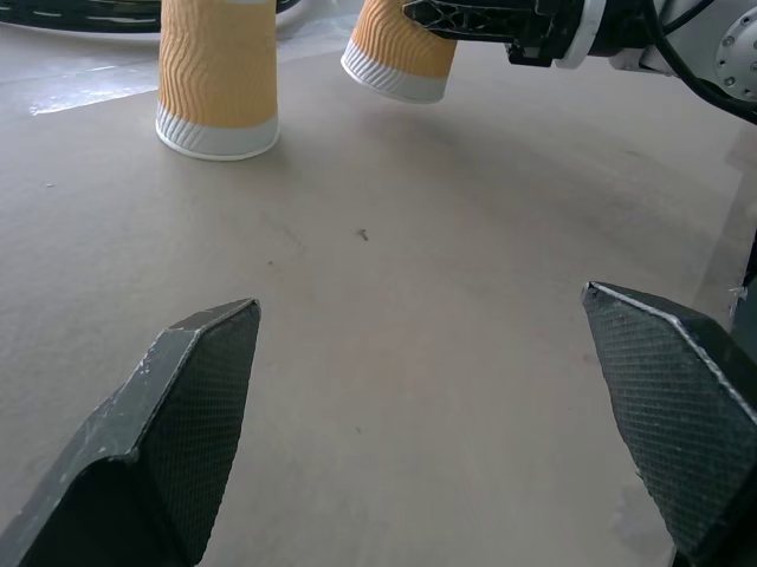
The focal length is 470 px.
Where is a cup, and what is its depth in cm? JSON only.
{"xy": [217, 91], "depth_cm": 22.5}
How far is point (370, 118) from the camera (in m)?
0.33
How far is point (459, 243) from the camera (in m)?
0.25
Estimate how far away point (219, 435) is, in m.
0.08
